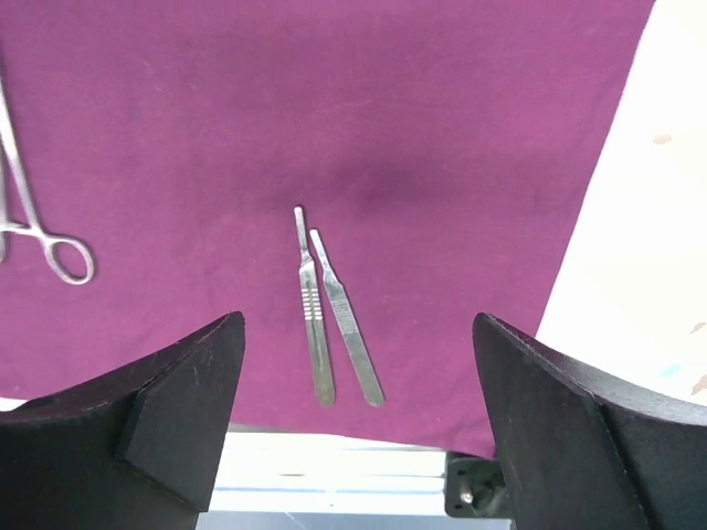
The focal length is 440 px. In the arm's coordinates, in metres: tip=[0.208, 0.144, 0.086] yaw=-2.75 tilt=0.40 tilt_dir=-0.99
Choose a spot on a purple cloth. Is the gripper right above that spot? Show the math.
Purple cloth: at (387, 110)
Where the gripper would land: (371, 239)
Offset right in the picture ≈ 0.005 m
Offset up in the picture ≈ 0.060 m
Picture right, in the arm's axes = (cos(yaw), sin(yaw)) = (cos(-2.75), sin(-2.75)) = (-0.924, -0.382)
Picture up, in the arm's axes = (-sin(yaw), cos(yaw)) = (0.382, -0.924)
Move = offset right * picture right + offset up * picture up = 0.005 * (-0.924, -0.382) + 0.060 * (0.382, -0.924) = (0.018, -0.057) m
Goal = tip + move = (0.208, 0.144) + (0.018, -0.057) = (0.226, 0.087) m
Distance to move = sqrt(0.018^2 + (-0.057)^2) = 0.060 m
Lined up (within 0.02 m)? 0.060 >= 0.02, so no
